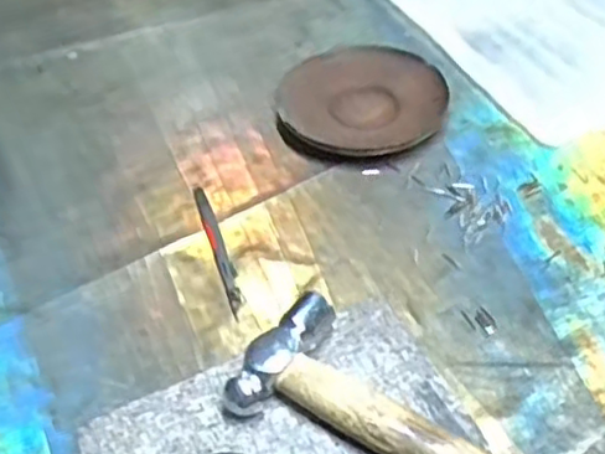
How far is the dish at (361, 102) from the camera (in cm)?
54.7
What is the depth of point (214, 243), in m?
0.468
